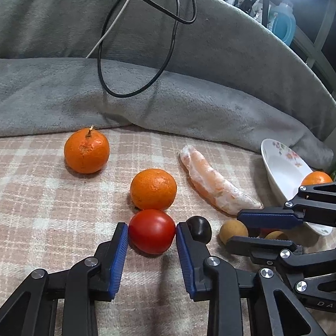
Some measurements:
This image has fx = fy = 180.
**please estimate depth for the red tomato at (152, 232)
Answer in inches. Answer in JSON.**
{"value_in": 4.3}

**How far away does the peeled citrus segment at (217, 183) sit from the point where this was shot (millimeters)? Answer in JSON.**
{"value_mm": 161}

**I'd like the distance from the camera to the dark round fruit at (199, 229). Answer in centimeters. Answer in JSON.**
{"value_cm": 12.5}

